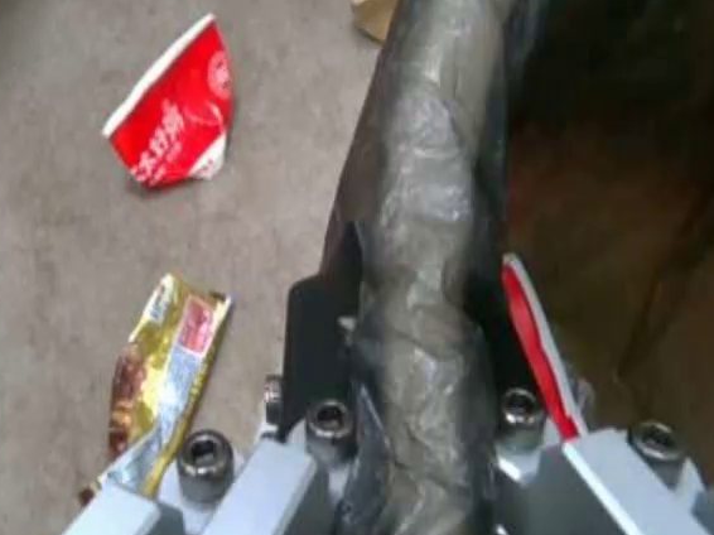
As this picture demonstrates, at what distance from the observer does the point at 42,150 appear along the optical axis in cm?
64.7

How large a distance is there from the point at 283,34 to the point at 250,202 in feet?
0.780

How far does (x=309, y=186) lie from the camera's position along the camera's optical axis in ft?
2.140

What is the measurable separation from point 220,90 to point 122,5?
0.242 metres

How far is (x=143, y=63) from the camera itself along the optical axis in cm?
74.0

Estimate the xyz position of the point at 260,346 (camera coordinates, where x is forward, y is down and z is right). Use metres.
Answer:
(0.541, 0.052, -0.086)

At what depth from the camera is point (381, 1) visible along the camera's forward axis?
76.8cm

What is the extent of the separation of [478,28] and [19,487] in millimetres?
459

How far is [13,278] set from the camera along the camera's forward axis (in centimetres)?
55.5

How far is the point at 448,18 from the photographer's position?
13.8cm

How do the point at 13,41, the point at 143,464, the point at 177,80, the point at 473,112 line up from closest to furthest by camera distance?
the point at 473,112, the point at 143,464, the point at 177,80, the point at 13,41

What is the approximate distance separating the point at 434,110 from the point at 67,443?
0.446 m

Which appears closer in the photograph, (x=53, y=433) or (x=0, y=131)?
(x=53, y=433)

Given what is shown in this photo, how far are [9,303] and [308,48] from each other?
423 millimetres

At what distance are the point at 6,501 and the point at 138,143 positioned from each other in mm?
276

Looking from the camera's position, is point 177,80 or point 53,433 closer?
point 53,433

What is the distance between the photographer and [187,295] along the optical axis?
53.1cm

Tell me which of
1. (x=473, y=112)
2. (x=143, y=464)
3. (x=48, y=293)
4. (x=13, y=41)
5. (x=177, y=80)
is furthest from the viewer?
(x=13, y=41)

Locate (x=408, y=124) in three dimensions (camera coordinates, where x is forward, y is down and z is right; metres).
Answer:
(0.130, -0.022, 0.010)

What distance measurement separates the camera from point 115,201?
617 mm

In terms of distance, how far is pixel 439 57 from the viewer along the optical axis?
13.4 cm

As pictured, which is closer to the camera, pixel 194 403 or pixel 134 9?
pixel 194 403

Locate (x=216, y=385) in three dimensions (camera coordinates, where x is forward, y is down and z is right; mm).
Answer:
(518, 76, -121)
